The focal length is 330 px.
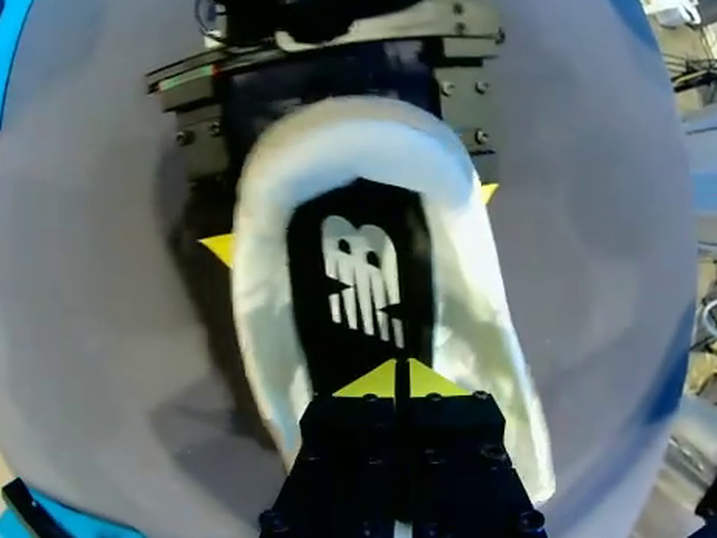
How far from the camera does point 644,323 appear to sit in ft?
0.664

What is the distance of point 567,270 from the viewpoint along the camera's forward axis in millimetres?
186

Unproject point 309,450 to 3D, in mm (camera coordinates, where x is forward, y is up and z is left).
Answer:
(75, -47, 14)

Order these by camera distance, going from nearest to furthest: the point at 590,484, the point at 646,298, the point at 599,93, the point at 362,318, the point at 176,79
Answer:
1. the point at 176,79
2. the point at 362,318
3. the point at 599,93
4. the point at 646,298
5. the point at 590,484

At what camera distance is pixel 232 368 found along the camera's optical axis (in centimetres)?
17.9

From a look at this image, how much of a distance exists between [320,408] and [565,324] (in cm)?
18.5

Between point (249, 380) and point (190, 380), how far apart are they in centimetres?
4.2

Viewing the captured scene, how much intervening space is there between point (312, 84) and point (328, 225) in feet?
0.289

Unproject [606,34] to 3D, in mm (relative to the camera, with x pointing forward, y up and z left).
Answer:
(160, 193, -201)

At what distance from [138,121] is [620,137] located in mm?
335

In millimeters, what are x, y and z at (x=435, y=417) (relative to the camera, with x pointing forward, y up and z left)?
(81, -41, -19)

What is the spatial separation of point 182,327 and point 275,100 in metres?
0.140

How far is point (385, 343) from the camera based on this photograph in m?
0.143

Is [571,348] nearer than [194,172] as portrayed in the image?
No

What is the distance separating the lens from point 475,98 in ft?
0.341

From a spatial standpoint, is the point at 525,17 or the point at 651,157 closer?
the point at 525,17

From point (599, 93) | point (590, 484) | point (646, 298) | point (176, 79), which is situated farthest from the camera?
point (590, 484)

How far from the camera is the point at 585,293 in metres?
0.191

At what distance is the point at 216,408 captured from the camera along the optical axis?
0.183 meters

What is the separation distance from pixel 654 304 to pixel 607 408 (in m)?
0.103

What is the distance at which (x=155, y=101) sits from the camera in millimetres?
151

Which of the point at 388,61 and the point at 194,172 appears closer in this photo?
the point at 194,172

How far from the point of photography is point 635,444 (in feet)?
0.757
